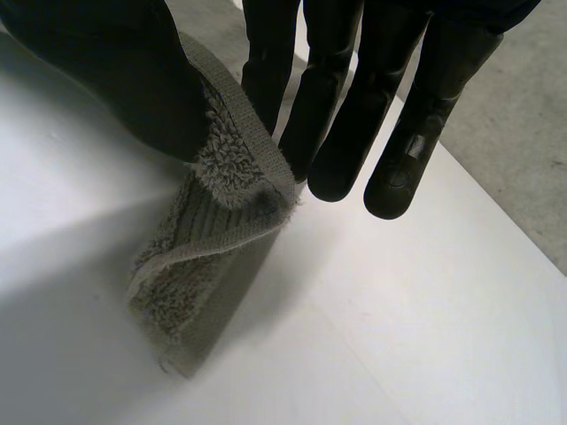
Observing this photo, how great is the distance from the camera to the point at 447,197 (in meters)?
0.551

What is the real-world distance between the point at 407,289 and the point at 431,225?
0.126 meters

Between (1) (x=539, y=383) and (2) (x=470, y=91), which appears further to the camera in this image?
(2) (x=470, y=91)

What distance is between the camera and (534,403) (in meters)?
0.422

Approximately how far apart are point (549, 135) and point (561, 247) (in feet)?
0.631

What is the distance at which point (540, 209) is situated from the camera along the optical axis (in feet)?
1.937

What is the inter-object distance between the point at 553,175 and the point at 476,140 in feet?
0.427

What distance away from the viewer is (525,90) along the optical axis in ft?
1.822

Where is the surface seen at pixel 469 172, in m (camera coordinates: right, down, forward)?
(0.345, -0.068, 0.634)

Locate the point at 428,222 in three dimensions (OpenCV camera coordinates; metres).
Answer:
(0.209, 0.018, 0.492)

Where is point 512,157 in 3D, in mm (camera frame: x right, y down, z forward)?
(397, -90, 592)

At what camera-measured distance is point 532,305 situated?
51.5 centimetres

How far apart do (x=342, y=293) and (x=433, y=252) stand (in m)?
0.174

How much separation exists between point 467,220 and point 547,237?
0.585 feet

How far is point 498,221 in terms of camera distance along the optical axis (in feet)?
1.935

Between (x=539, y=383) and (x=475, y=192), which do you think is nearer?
(x=539, y=383)

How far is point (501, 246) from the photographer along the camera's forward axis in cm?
55.4

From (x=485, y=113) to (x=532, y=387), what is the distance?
42.3cm

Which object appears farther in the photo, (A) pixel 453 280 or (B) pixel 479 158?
(B) pixel 479 158

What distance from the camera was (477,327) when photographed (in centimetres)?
43.9

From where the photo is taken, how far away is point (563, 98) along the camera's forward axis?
1.748ft
